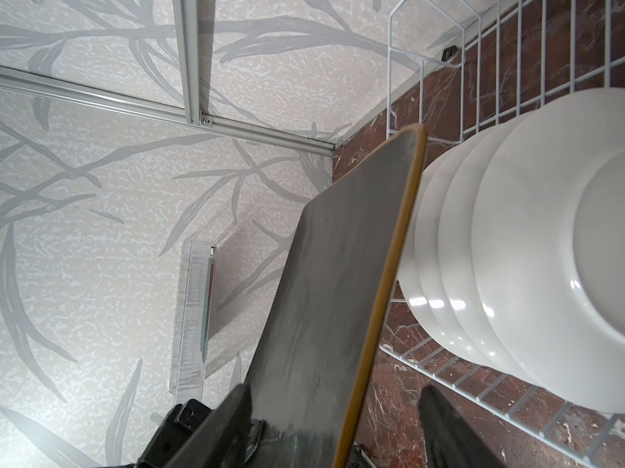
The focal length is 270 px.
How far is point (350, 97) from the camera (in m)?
0.629
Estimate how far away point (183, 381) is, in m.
0.616
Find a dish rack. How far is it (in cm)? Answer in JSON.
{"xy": [483, 22], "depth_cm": 38.6}
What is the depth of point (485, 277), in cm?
17.0
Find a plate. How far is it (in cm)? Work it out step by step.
Pixel: (598, 215)
Opposite edges: (598, 88), (598, 409)
Size in the image = 409 - 88 = 321 px
True size ≈ 19.2 cm
Distance = focal length · true size / size in the image = 270 · 19.2 / 321 = 16.1 cm
